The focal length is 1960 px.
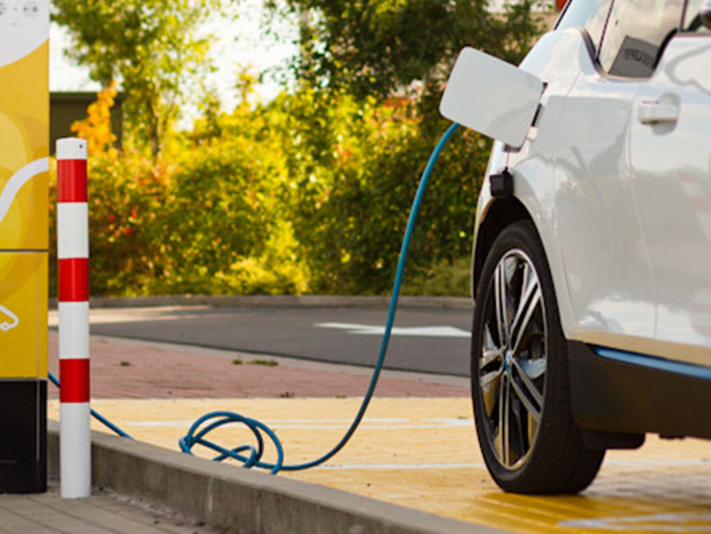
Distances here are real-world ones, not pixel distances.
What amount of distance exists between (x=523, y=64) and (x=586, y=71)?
0.60 m

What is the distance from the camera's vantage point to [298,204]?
29.0m

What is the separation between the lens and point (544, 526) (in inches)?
186

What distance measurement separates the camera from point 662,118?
4300 millimetres

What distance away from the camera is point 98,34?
36036mm

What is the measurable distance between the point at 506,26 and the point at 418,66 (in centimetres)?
126

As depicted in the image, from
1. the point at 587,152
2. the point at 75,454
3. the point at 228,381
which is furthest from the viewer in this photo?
the point at 228,381

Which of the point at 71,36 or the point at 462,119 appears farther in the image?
the point at 71,36

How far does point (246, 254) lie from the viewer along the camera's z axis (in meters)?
30.4

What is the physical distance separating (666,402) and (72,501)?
2697mm

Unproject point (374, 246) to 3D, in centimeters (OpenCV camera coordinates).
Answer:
(25, -28, 2628)

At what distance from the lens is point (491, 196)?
18.5 ft

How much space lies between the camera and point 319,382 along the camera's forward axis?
474 inches

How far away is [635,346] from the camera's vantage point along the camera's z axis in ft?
14.7

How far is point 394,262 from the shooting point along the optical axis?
2614 cm

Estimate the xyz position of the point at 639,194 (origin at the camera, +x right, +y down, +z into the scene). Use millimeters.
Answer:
(642, -164, 4410)

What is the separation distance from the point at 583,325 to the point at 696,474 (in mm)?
521

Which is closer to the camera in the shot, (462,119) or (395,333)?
(462,119)

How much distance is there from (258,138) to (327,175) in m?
4.56

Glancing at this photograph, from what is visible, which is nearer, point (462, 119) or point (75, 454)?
point (462, 119)

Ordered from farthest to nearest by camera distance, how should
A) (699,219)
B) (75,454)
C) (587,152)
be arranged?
(75,454), (587,152), (699,219)

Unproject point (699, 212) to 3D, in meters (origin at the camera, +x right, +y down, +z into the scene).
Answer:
(0.71, -0.11, 4.05)

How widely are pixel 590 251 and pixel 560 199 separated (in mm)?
259
